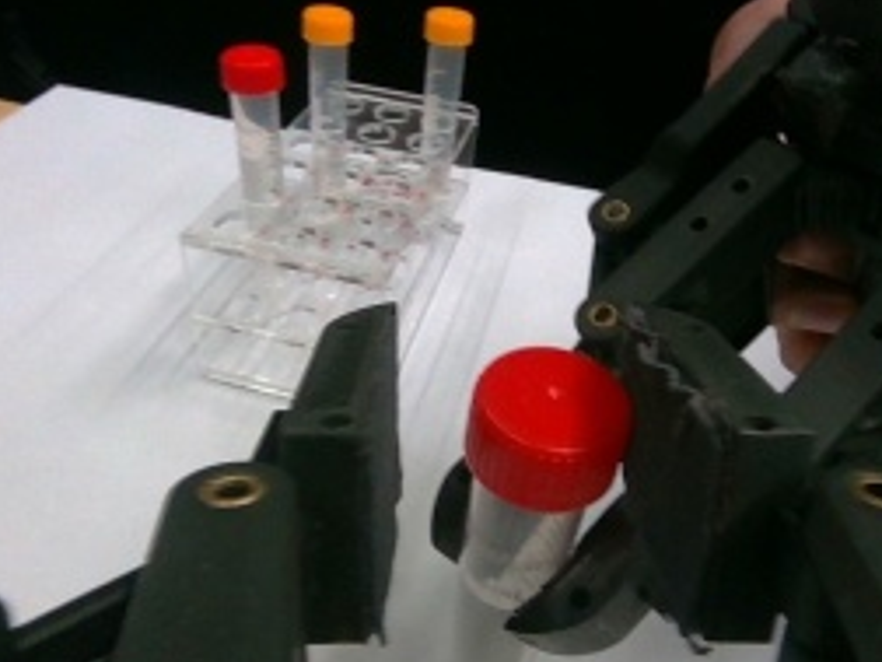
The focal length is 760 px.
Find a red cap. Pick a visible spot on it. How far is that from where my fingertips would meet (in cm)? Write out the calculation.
Where the fingertips would meet: at (505, 395), depth: about 11.4 cm
Red cap: at (551, 404), depth: about 9.7 cm
Ahead = object depth - fingertip depth = 9.7 - 11.4 = -1.7 cm
Right of the fingertips: about 0.5 cm
Down from the fingertips: about 0.0 cm
Total distance = sqrt(ahead^2 + right^2 + down^2) = sqrt((-1.7)^2 + 0.5^2 + 0.0^2) = 1.8 cm
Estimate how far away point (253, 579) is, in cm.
6.0
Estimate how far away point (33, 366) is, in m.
0.321
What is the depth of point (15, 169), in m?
0.437
